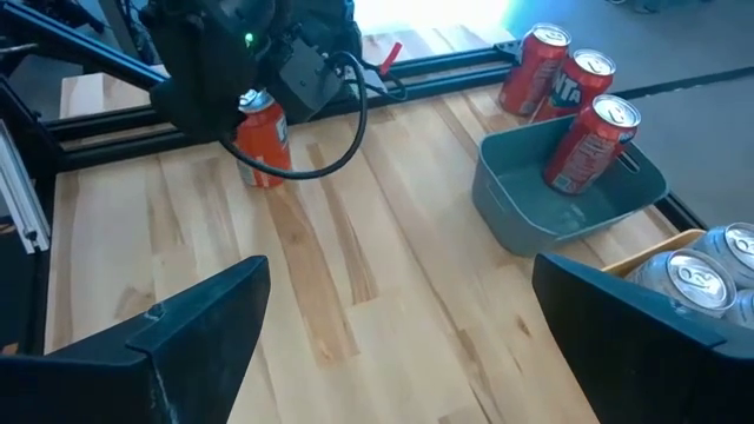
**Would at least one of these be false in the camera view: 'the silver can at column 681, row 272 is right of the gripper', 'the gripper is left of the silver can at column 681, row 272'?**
no

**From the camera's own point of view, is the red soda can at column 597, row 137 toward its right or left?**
right

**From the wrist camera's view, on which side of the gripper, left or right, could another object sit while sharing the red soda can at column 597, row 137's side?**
right

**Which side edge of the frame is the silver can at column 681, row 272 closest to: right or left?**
right

